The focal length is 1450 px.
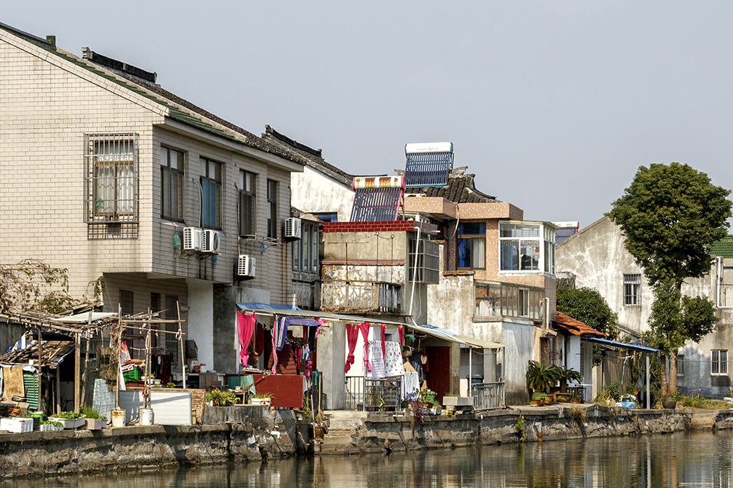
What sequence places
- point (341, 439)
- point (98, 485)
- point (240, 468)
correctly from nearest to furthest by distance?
point (98, 485)
point (240, 468)
point (341, 439)

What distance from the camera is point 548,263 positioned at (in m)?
59.7

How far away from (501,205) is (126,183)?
2513 cm

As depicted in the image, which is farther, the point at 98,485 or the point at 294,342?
the point at 294,342

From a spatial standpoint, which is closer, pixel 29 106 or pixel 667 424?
pixel 29 106

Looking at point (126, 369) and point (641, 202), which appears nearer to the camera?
point (126, 369)

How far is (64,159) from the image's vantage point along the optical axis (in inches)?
1432

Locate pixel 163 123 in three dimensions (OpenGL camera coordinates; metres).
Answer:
(-5.04, 2.97, -35.96)

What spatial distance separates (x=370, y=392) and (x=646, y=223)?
93.7ft

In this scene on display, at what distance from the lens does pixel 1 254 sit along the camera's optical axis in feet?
120

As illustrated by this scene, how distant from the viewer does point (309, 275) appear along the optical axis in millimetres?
47494

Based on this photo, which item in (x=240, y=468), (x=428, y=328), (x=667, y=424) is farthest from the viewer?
(x=667, y=424)

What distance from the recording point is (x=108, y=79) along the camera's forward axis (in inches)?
1445

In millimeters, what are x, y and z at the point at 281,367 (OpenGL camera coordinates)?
(-2395, -3501, -40778)

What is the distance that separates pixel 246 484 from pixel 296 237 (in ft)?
55.6

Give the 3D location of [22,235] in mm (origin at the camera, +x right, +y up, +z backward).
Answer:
(-8666, 216, -36382)

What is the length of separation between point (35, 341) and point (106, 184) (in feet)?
18.6

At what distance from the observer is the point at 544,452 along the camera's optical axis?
44.6 m

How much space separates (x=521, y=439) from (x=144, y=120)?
770 inches

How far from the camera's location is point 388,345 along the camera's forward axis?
44.4 meters

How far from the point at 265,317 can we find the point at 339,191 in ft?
45.4

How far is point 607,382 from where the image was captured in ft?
220

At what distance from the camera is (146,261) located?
35.3 metres
